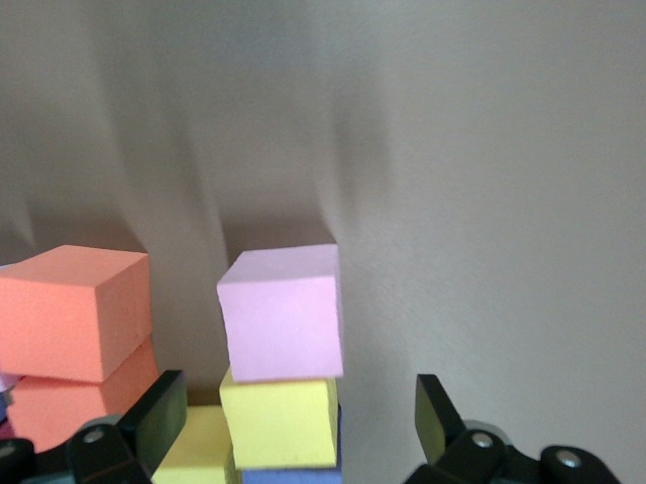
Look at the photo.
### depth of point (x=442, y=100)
around 22.9 cm

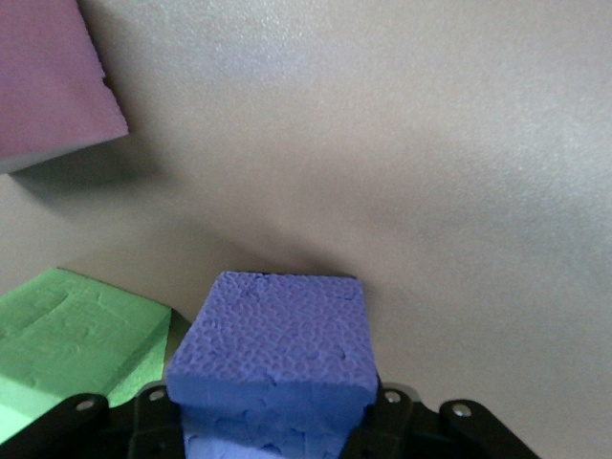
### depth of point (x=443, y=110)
around 13.1 cm

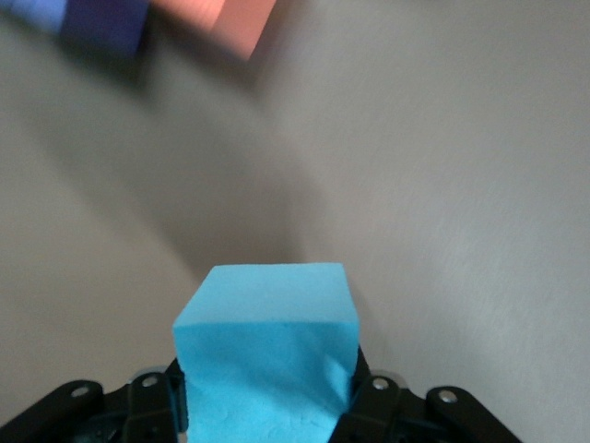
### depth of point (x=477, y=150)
around 20.2 cm

